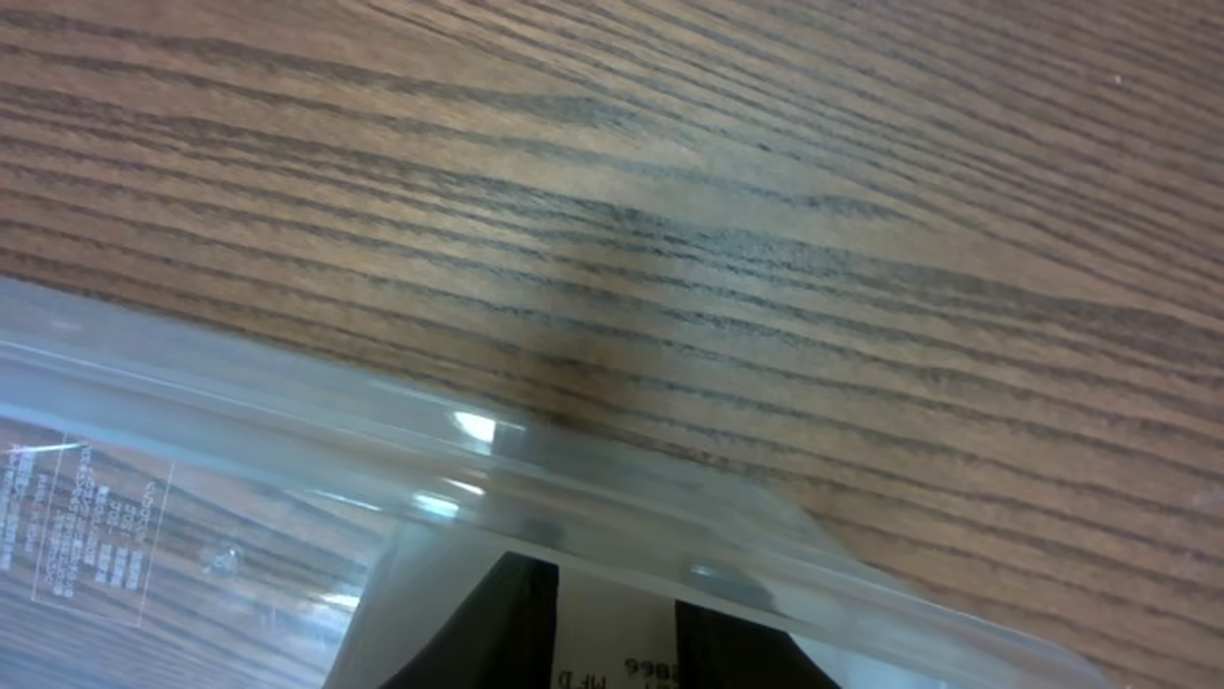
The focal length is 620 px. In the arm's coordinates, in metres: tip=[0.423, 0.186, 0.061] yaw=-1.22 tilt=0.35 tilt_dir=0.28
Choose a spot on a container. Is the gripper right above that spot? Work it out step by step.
Container: pixel (257, 496)
Spot straight below the gripper: (600, 450)
Offset right in the picture ≈ -0.094 m
Offset up in the picture ≈ -0.013 m
Picture right, in the arm's axes = (cos(yaw), sin(yaw)) = (cos(-1.22), sin(-1.22)) = (0.344, -0.939)
Picture up, in the arm's axes = (-sin(yaw), cos(yaw)) = (0.939, 0.344)
Move = offset right × picture right + offset up × picture up = -0.094 × (0.344, -0.939) + (-0.013) × (0.939, 0.344) = (-0.045, 0.084) m
New position = tip + move = (0.423, 0.186) + (-0.045, 0.084) = (0.378, 0.270) m
Distance to move = √((-0.045)² + 0.084²) = 0.095 m
Lined up (within 0.02 m)? 0.095 ≥ 0.02, so no
